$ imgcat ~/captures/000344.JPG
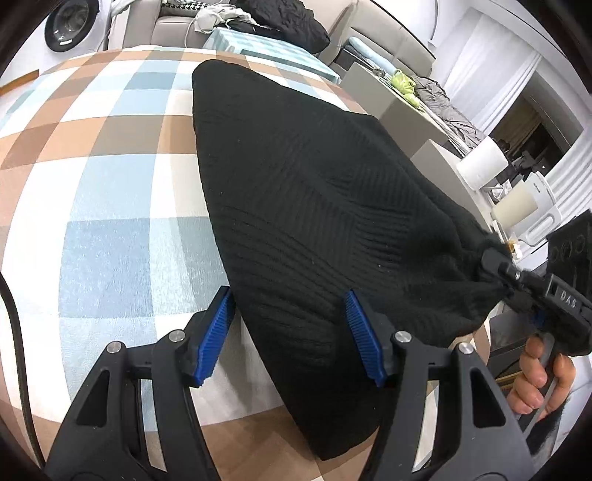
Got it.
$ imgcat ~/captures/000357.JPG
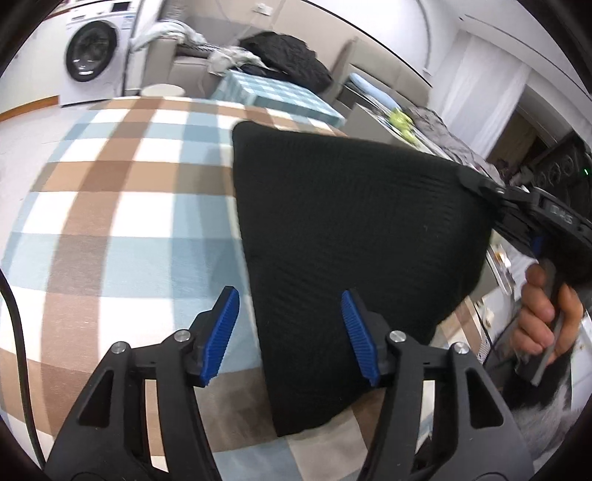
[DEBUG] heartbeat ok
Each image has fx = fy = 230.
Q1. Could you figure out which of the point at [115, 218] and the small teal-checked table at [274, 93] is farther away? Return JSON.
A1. {"value": "small teal-checked table at [274, 93]"}

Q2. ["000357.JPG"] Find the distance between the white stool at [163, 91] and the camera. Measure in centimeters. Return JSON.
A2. {"value_cm": 116.4}

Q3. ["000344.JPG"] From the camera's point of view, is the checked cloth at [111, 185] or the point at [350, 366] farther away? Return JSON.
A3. {"value": "checked cloth at [111, 185]"}

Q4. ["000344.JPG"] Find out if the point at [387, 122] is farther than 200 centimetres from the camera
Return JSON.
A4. {"value": false}

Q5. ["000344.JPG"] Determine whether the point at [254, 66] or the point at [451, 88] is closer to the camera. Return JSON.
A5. {"value": "point at [254, 66]"}

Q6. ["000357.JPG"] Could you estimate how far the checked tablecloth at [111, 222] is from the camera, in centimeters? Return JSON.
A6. {"value_cm": 19.4}

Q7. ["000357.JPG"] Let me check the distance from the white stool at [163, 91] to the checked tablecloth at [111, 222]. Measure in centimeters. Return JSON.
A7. {"value_cm": 156.3}

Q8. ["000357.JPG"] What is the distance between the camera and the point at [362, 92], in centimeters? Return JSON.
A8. {"value_cm": 246.7}

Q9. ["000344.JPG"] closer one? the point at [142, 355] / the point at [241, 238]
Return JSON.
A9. {"value": "point at [142, 355]"}

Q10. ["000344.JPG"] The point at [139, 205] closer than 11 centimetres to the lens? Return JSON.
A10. {"value": false}

